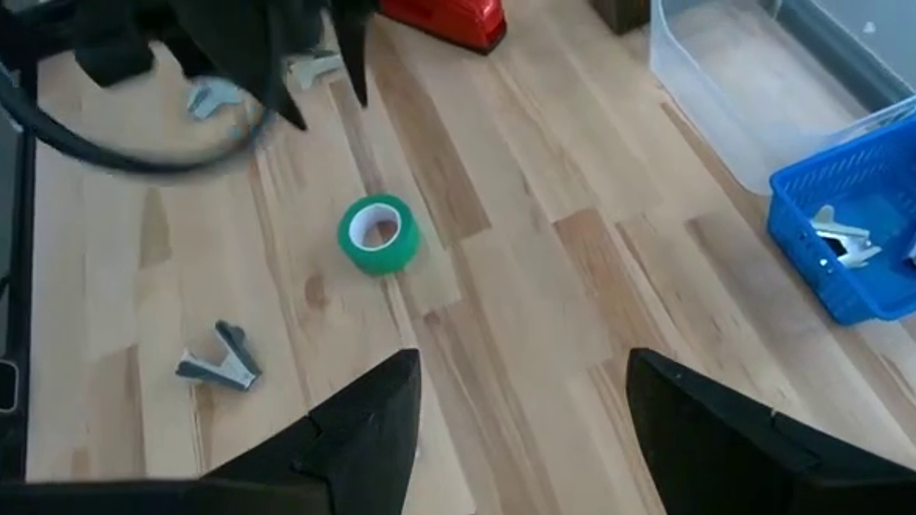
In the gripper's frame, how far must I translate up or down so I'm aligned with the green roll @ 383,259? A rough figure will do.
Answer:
Down 7 cm.
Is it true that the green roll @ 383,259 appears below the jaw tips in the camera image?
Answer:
No.
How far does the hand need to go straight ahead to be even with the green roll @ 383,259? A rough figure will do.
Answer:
28 cm.
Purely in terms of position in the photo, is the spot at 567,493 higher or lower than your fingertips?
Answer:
Lower.
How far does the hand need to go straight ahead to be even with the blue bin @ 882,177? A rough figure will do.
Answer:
29 cm.
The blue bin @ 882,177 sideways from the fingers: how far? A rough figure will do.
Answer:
Right 29 cm.
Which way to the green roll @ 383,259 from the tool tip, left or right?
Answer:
Left.
